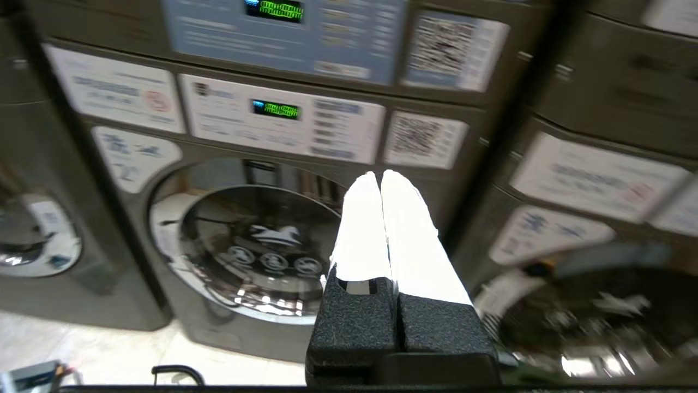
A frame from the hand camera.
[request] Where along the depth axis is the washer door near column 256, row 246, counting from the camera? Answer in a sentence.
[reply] Along the camera's viewing axis, the washer door near column 256, row 246 is 75.2 centimetres out.
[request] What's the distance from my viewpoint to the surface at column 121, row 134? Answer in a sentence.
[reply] Relative to the camera, the surface at column 121, row 134 sits at a depth of 57.3 centimetres.
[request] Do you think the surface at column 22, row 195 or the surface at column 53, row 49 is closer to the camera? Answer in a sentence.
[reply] In the depth comparison of the surface at column 22, row 195 and the surface at column 53, row 49, the closer one is the surface at column 53, row 49.
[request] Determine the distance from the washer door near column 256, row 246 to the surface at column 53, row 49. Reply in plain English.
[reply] Straight-line distance, the washer door near column 256, row 246 to the surface at column 53, row 49: 45.9 centimetres.
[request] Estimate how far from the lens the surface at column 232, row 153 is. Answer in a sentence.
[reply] The surface at column 232, row 153 appears at a camera distance of 56.7 centimetres.
